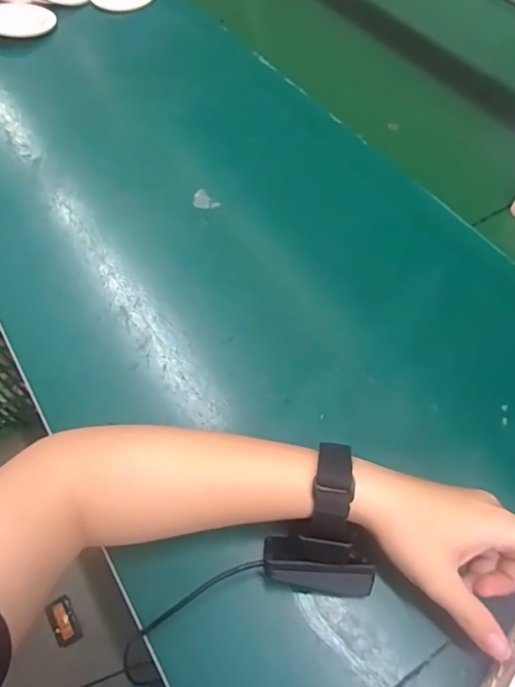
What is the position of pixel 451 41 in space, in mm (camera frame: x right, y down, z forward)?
(516, -803, 1355)

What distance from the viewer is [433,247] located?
0.490 metres

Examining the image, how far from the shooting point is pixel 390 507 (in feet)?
1.042

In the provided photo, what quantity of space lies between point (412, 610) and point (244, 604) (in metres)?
0.113

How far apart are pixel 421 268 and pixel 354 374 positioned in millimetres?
133

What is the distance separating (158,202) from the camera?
1.787 ft

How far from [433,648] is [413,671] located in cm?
1.9

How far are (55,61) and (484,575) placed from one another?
30.60 inches

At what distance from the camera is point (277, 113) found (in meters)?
0.598

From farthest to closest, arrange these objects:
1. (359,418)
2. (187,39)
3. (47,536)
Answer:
(187,39) > (359,418) > (47,536)

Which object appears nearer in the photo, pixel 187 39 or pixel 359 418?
pixel 359 418

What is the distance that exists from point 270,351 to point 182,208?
0.670ft

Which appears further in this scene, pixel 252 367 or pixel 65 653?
pixel 65 653

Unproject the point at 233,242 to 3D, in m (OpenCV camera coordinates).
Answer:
(-0.025, -0.103, 0.512)

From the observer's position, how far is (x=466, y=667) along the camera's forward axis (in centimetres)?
31.6

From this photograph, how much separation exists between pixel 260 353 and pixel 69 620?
2.779 ft

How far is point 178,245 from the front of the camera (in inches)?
20.18

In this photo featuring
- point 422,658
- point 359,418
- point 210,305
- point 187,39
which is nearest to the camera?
point 422,658

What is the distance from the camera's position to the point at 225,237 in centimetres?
51.6

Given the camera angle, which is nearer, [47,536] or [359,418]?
[47,536]

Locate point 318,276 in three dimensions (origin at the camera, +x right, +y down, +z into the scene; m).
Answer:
(0.059, -0.065, 0.482)

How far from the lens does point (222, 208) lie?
53.5 centimetres

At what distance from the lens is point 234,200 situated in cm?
53.8
